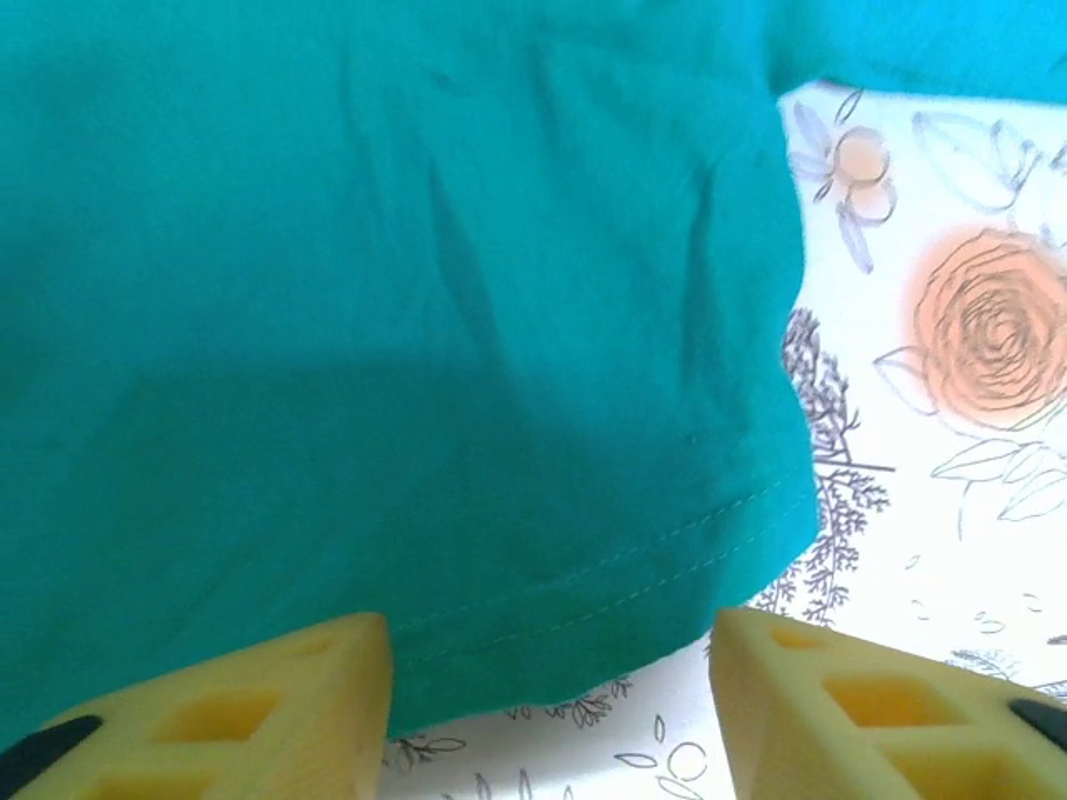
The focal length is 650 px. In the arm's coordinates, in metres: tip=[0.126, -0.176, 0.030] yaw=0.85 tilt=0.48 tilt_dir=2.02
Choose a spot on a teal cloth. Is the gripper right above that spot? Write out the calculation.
Teal cloth: at (397, 295)
Spot straight below the gripper: (533, 606)
Gap right in the image ~ -0.021 m
Gap up in the image ~ 0.052 m
Image right, in the arm's axes = (cos(yaw), sin(yaw)) = (cos(0.85), sin(0.85)) = (0.660, 0.751)
Image up, in the arm's axes = (-sin(yaw), cos(yaw)) = (-0.751, 0.660)
Move = gap right * image right + gap up * image up = -0.021 * (0.660, 0.751) + 0.052 * (-0.751, 0.660) = (-0.053, 0.019) m
New position = tip + move = (0.126, -0.176) + (-0.053, 0.019) = (0.073, -0.157) m
Distance to move = sqrt((-0.053)**2 + 0.019**2) = 0.056 m
Lined up (within 0.02 m)? 0.056 >= 0.02, so no
